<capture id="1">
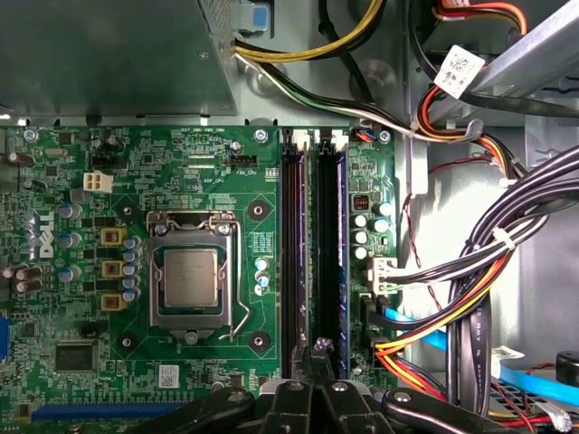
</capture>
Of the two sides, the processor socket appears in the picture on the left.
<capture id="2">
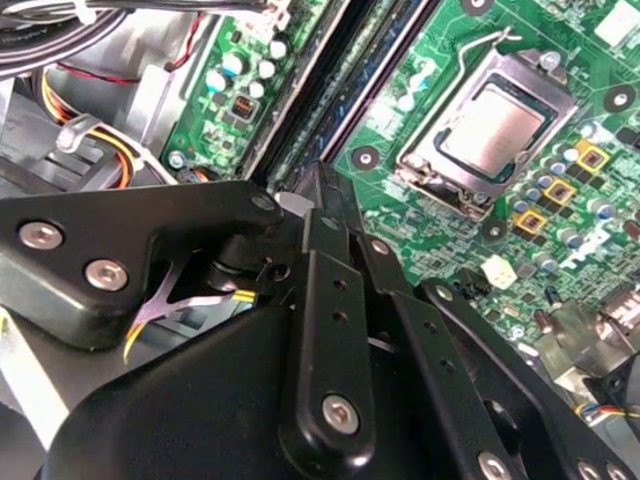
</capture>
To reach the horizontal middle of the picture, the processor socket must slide left.
